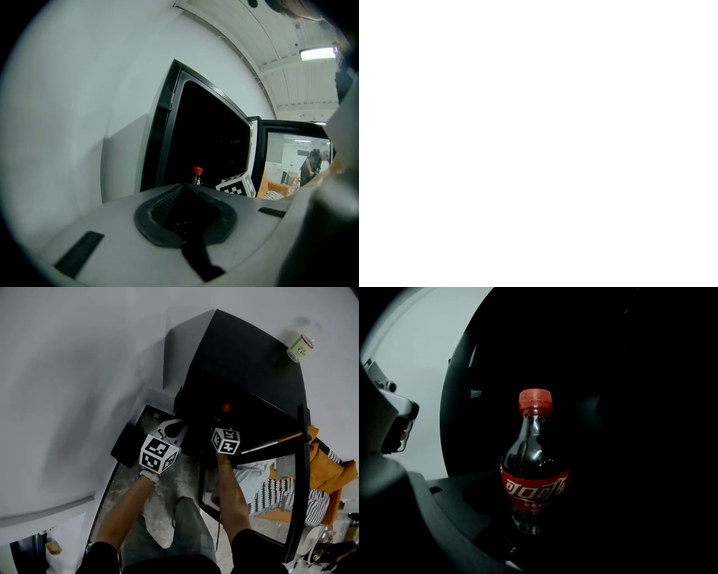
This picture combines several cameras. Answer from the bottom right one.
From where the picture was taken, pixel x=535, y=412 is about 9.1 cm away.
